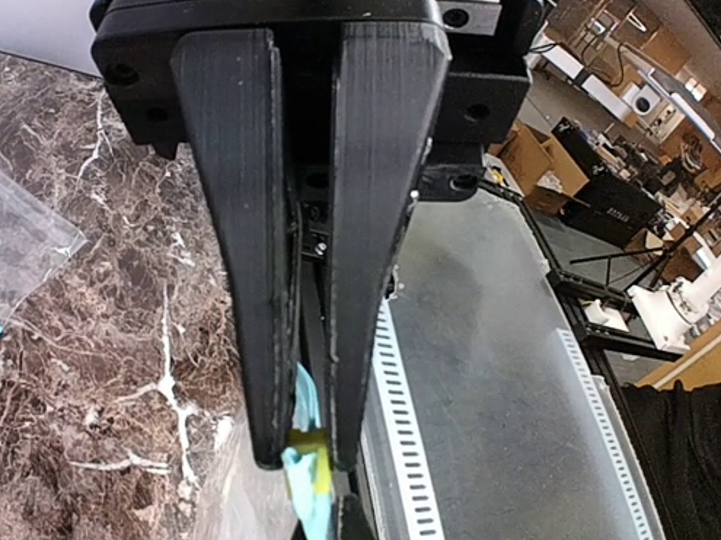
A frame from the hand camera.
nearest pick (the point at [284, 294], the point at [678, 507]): The point at [284, 294].
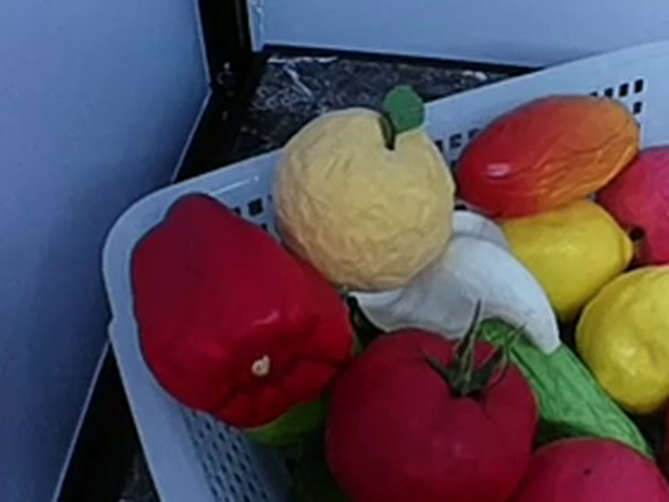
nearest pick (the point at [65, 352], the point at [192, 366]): The point at [192, 366].
